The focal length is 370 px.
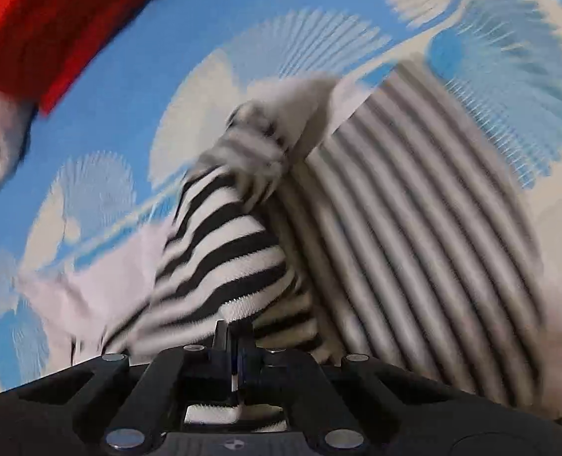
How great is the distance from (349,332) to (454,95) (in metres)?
0.182

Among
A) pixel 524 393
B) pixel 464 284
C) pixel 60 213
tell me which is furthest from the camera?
pixel 60 213

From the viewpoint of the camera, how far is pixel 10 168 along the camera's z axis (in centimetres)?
64.1

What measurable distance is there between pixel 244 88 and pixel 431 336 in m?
0.278

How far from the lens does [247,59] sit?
0.365 m

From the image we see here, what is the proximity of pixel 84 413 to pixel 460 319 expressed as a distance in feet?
0.647

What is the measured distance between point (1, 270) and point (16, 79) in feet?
1.208

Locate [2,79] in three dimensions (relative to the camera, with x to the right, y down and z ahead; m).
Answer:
(-0.513, -0.293, 0.517)

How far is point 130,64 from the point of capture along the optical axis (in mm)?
502

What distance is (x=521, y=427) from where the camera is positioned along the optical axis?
2.11 inches

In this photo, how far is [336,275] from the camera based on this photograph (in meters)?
0.239

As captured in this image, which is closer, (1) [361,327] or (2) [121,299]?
(1) [361,327]

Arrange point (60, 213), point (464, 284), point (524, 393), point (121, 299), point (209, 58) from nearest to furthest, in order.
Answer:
point (524, 393), point (464, 284), point (121, 299), point (209, 58), point (60, 213)

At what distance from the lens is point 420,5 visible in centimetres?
27.4

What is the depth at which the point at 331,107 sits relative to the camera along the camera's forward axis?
27.5 centimetres

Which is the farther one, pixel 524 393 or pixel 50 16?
pixel 50 16

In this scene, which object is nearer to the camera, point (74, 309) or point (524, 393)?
point (524, 393)

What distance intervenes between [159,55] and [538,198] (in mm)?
480

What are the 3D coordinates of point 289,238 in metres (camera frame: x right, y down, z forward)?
(0.006, 0.008, 0.264)

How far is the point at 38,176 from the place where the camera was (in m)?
0.554

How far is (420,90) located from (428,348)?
0.173 meters

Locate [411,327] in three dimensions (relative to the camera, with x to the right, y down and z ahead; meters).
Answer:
(0.079, 0.057, 0.206)

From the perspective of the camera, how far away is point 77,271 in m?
0.388
